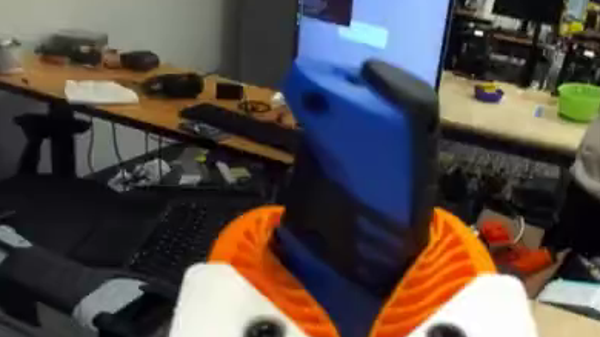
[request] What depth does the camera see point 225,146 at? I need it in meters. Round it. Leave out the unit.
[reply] 1.58
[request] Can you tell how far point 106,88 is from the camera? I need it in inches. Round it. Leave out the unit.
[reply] 75
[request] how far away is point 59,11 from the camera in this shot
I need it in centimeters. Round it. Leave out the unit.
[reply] 250
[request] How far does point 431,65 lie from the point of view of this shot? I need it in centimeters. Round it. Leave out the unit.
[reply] 139
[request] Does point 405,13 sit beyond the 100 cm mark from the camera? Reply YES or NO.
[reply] YES
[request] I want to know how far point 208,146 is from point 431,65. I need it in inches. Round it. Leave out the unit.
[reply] 26
